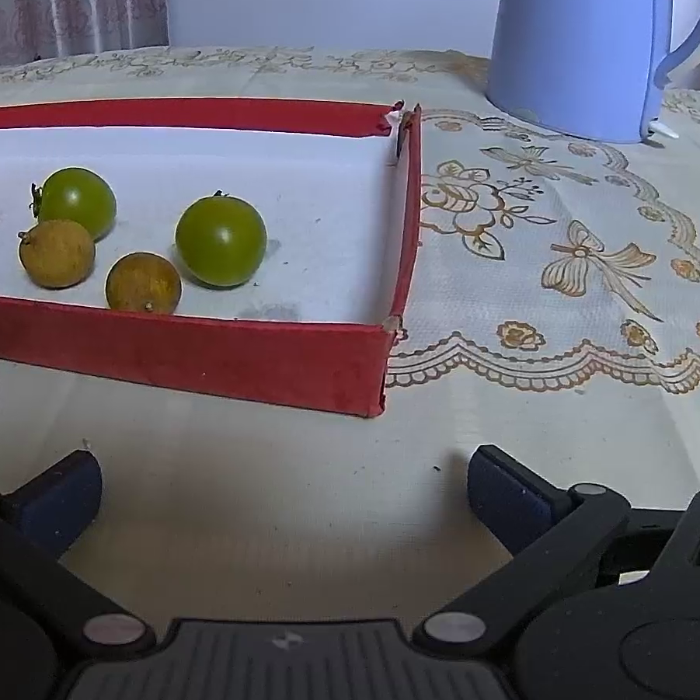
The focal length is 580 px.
> Suppose the blue kettle at 586,63 is centered in the frame; which way should the camera turn to center the green fruit at 219,238 instead, left or right?
Left
> First claim: the green fruit at 219,238 is not nearer the camera than the blue kettle at 586,63. Second claim: the blue kettle at 586,63 is not nearer the camera than the green fruit at 219,238. Which is accurate, the first claim or the second claim?
The second claim
> In the OpenGL convention, where the camera looks down the negative z axis, which object has a z value nearer to zero, the blue kettle at 586,63 or the green fruit at 219,238?
The green fruit
> If the green fruit at 219,238 tows the blue kettle at 586,63 behind it, which way is the pair heading in the image, right or left?
Left
